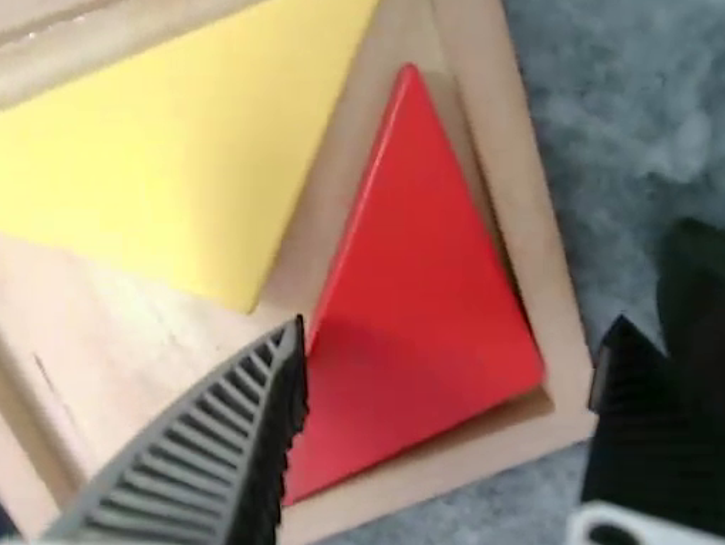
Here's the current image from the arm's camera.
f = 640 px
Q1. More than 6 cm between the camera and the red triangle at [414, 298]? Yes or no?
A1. Yes

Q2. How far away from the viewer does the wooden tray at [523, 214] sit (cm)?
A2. 12.3

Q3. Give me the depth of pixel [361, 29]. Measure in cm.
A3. 11.2

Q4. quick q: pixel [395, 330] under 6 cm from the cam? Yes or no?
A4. No

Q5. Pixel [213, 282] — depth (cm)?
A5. 12.2

